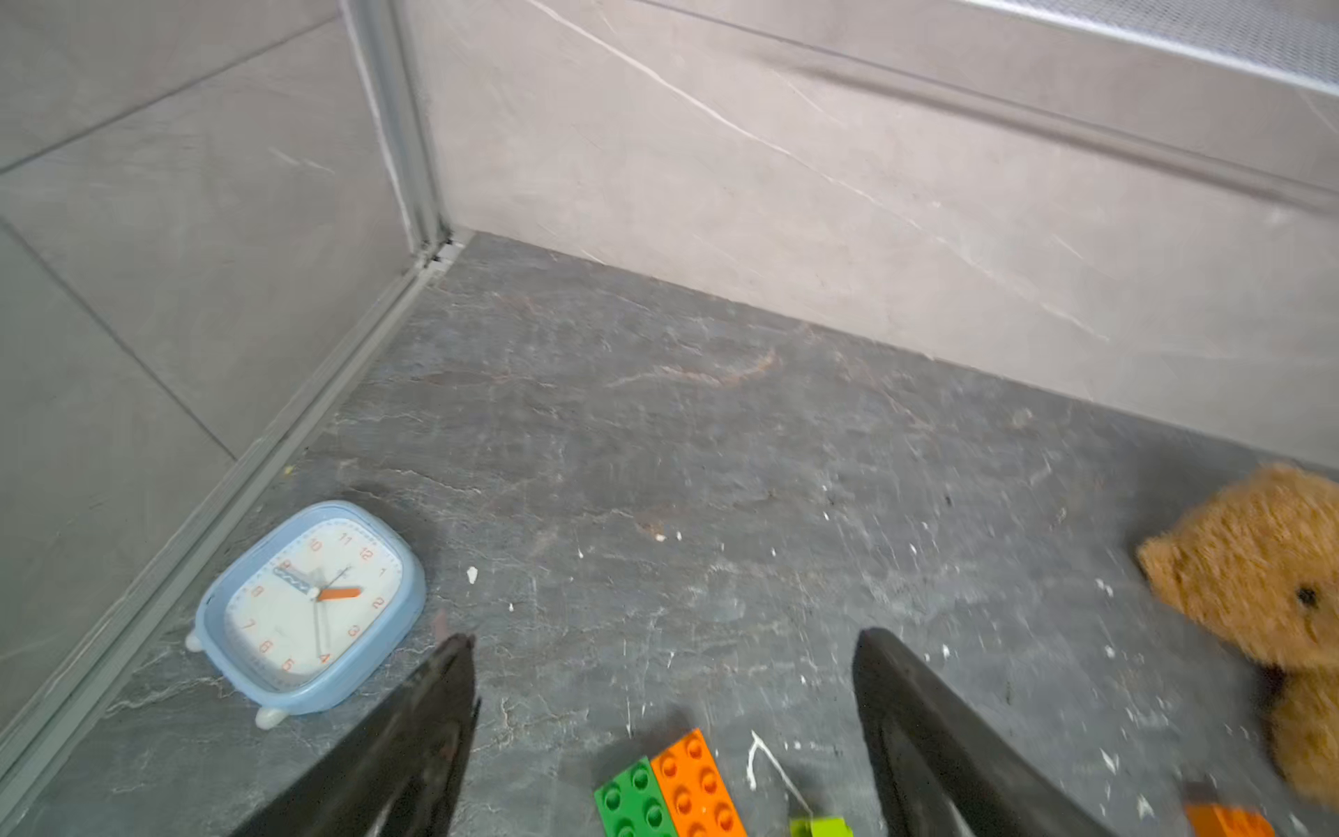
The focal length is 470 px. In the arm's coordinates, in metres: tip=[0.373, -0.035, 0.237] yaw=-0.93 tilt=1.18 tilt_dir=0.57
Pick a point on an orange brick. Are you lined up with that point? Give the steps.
Orange brick: pixel (708, 809)
Going straight down, the gripper lands at: (600, 769)
Offset right in the picture ≈ 0.057 m
Offset up in the picture ≈ -0.017 m
Picture right, in the arm's axes = (cos(yaw), sin(yaw)) = (cos(-0.93), sin(-0.93)) = (0.598, -0.802)
Picture up, in the arm's axes = (-sin(yaw), cos(yaw)) = (0.802, 0.598)
Move = offset right × picture right + offset up × picture up = 0.057 × (0.598, -0.802) + (-0.017) × (0.802, 0.598) = (0.020, -0.056) m
New position = tip + move = (0.373, -0.035) + (0.020, -0.056) = (0.393, -0.091) m
Length of the move = √(0.020² + (-0.056)²) = 0.059 m
Lined up (within 0.02 m)? 0.059 ≥ 0.02, so no
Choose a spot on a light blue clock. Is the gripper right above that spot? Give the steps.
Light blue clock: pixel (314, 605)
Going straight down, the gripper lands at: (600, 769)
Offset right in the picture ≈ -0.168 m
Offset up in the picture ≈ 0.066 m
Picture right, in the arm's axes = (cos(yaw), sin(yaw)) = (cos(-0.93), sin(-0.93)) = (0.598, -0.802)
Picture up, in the arm's axes = (-sin(yaw), cos(yaw)) = (0.802, 0.598)
Move = offset right × picture right + offset up × picture up = -0.168 × (0.598, -0.802) + 0.066 × (0.802, 0.598) = (-0.048, 0.174) m
New position = tip + move = (0.373, -0.035) + (-0.048, 0.174) = (0.325, 0.139) m
Length of the move = √((-0.048)² + 0.174²) = 0.180 m
Lined up (within 0.02 m)? 0.180 ≥ 0.02, so no
